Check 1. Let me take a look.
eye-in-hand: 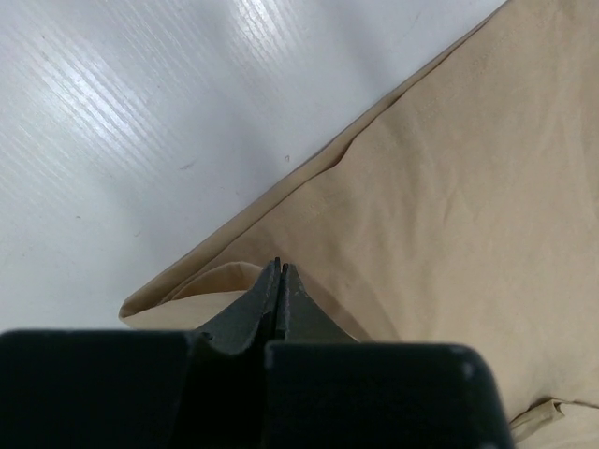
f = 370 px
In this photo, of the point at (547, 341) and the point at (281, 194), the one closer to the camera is the point at (281, 194).
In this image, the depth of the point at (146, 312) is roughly 22.5 centimetres.
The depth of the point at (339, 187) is 21.4 centimetres.
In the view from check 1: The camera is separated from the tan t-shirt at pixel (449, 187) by 23.4 centimetres.
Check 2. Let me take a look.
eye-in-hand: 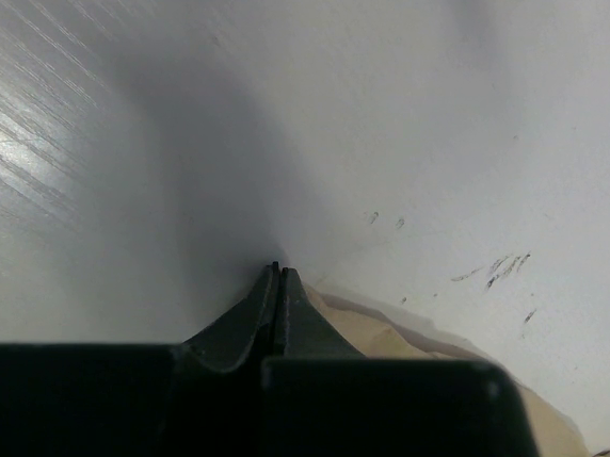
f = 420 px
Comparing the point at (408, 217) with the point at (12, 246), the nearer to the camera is the point at (12, 246).
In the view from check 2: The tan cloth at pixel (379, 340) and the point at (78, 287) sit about 12.3 centimetres from each other.
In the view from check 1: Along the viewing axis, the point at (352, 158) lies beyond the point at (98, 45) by 4.9 centimetres.
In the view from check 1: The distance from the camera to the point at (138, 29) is 15.7 centimetres.
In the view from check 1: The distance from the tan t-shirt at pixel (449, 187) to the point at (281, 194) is 10.9 centimetres.
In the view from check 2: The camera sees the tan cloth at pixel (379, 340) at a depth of 18.6 centimetres.
